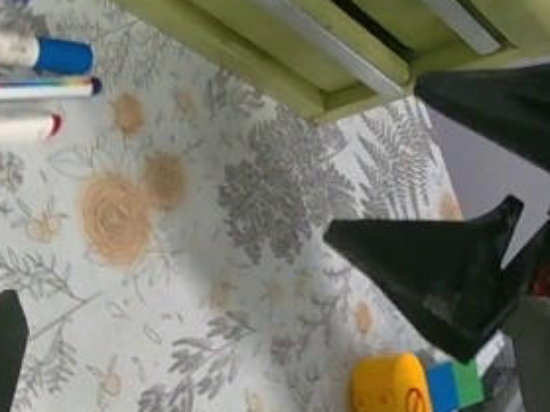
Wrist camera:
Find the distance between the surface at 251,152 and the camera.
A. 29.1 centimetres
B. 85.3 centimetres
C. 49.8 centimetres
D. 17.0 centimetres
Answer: C.
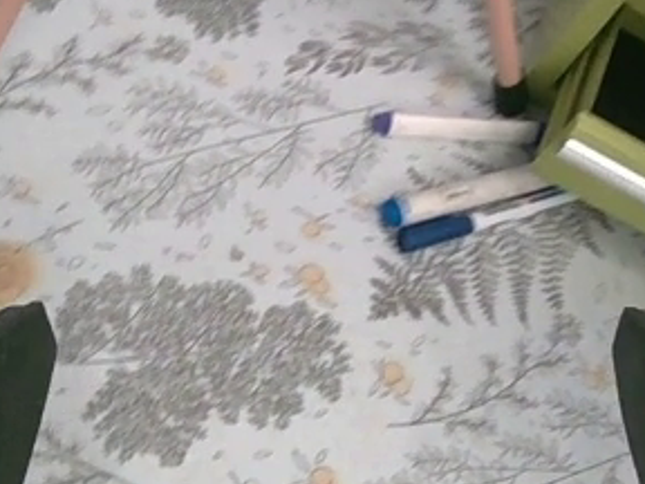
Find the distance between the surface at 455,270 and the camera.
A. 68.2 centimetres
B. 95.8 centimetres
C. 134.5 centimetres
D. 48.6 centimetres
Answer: D.
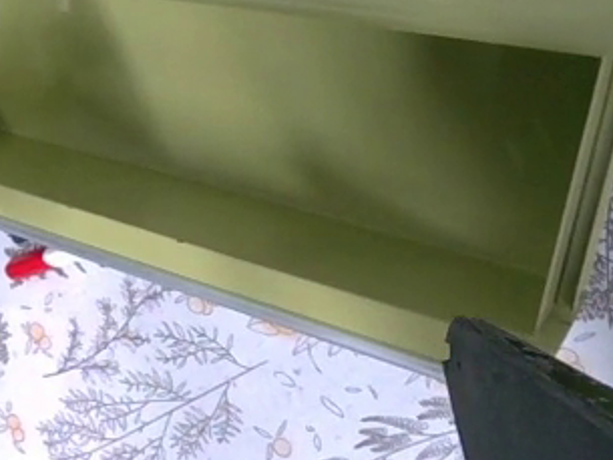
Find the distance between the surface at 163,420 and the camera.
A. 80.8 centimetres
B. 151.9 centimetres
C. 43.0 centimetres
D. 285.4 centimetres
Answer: C.
